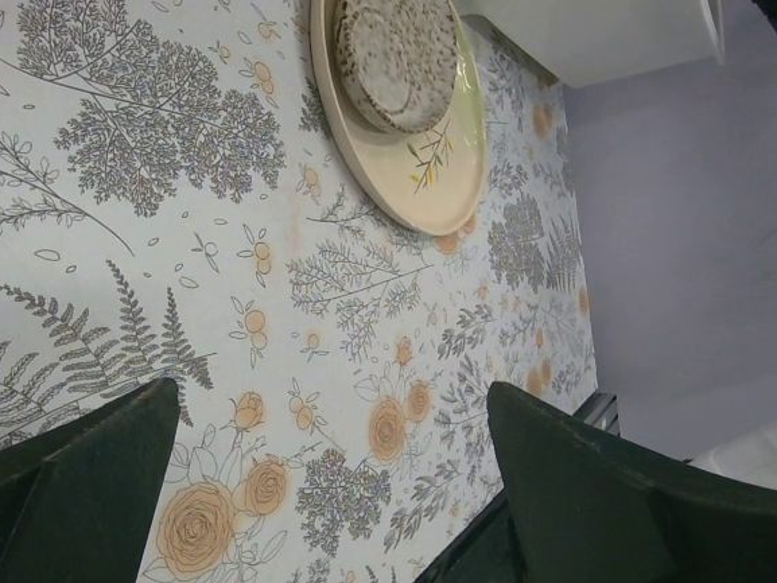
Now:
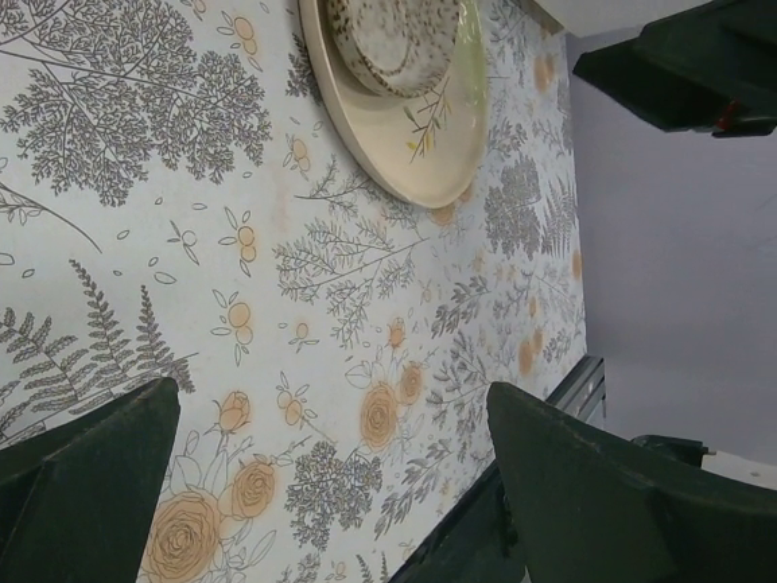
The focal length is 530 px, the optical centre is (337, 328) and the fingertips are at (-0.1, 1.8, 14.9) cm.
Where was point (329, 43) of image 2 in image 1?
[337, 85]
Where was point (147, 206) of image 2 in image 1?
[175, 218]
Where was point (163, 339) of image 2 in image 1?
[185, 338]
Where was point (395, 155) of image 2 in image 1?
[399, 186]
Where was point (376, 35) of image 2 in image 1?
[380, 80]
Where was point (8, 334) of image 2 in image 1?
[51, 321]
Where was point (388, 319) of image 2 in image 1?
[395, 338]
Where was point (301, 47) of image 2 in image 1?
[313, 89]
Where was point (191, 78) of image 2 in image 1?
[216, 112]
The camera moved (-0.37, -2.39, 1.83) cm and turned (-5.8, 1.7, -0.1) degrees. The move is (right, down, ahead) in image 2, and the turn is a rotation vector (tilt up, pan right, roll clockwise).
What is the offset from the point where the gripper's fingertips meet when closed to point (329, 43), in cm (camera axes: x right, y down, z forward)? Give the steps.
Match in image 1: (337, 85)
Lens distortion: small
Without the rotation = (337, 85) rotated by (5.8, -1.7, 0.1) degrees = (321, 17)
Shift in y = 17 - 43 = -26 px
Pixels from centre = 17 - 328 = -311 px
Depth = (focal length * move down - pixels from centre * move ahead) / shift = (530 * (-2.39) - (-311) * 1.83) / (-26) = (-1266.7 - (-569.13)) / (-26) = -697.57 / (-26) = 26.8 cm
Right of the camera = (x - centre x) * depth / focal length = (329 - 337) * 26.8 / 530 = -0.4 cm
Down from the camera = (y - centre y) * depth / focal length = (43 - 328) * 26.8 / 530 = -14.4 cm
Offset = (right, down, depth) - fingertips = (-0.4, -14.4, 26.8) - (-0.1, 1.8, 14.9) = (-0.3, -16.2, 11.9) cm
Between the fingers? no
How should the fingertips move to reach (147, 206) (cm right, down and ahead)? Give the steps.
Match in image 1: (175, 218)
Lens distortion: small
Without the rotation = (175, 218) rotated by (5.8, -1.7, 0.1) degrees = (153, 159)
Shift in y = 159 - 206 = -47 px
Pixels from centre = 159 - 328 = -169 px
Depth = (focal length * move down - pixels from centre * move ahead) / shift = (530 * (-2.39) - (-169) * 1.83) / (-47) = (-1266.7 - (-309.27)) / (-47) = -957.43 / (-47) = 20.4 cm
Right of the camera = (x - centre x) * depth / focal length = (147 - 337) * 20.4 / 530 = -7.3 cm
Down from the camera = (y - centre y) * depth / focal length = (206 - 328) * 20.4 / 530 = -4.7 cm
Offset = (right, down, depth) - fingertips = (-7.3, -4.7, 20.4) - (-0.1, 1.8, 14.9) = (-7.2, -6.5, 5.5) cm
Between the fingers? no
